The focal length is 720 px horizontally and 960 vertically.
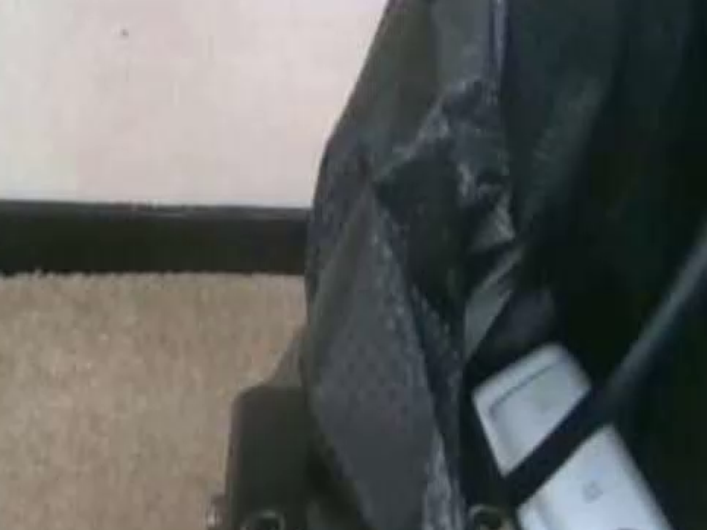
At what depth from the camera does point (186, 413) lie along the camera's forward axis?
0.537 meters

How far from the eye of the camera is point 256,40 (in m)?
0.525

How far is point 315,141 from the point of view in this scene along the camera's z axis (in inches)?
23.21

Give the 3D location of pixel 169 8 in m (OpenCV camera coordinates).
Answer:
(-0.129, -0.133, 0.491)

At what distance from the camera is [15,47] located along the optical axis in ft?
1.554

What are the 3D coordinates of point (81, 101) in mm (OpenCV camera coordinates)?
(-200, -89, 509)

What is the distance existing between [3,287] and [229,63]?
227 mm

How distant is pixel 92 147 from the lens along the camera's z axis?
533 millimetres

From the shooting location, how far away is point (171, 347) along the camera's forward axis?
56.6cm

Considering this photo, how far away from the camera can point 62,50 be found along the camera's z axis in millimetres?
485

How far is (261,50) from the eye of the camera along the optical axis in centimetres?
53.1

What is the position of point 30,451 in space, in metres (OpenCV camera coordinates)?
(-0.229, 0.099, 0.481)

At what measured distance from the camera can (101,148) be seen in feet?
1.754

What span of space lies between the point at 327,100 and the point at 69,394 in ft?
0.859
